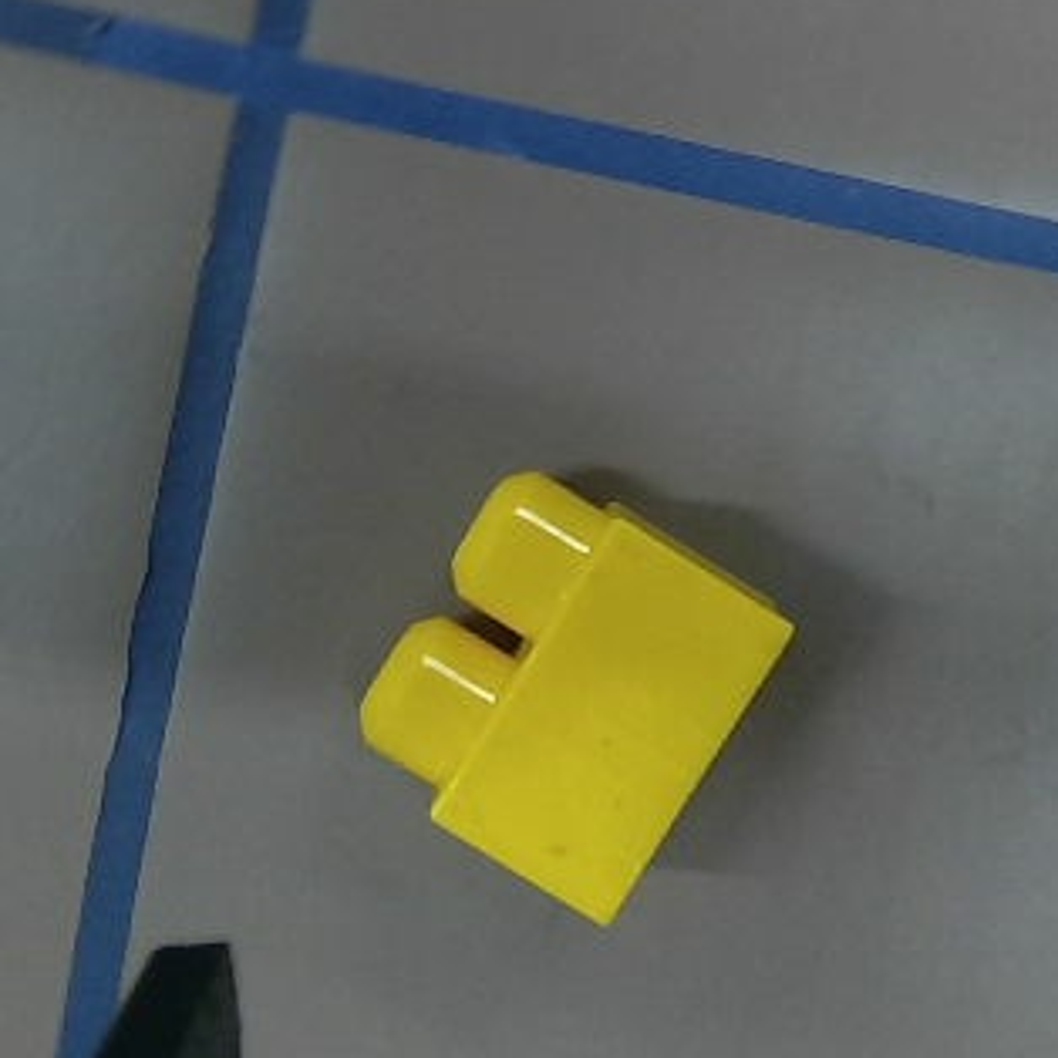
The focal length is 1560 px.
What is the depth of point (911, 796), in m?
0.298
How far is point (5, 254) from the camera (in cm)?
28.9
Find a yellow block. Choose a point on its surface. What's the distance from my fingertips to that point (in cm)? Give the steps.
Where the fingertips would meet: pixel (722, 976), depth ≈ 16.0 cm
Yellow block: pixel (561, 749), depth ≈ 27.0 cm
Ahead = object depth − fingertip depth = 27.0 − 16.0 = 11.0 cm
Right of the fingertips ≈ -2.0 cm
Down from the fingertips ≈ 0.1 cm
Straight-line distance = √(ahead² + right² + down²) = √(11.0² + (-2.0)² + 0.1²) = 11.2 cm
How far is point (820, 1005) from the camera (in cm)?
29.9
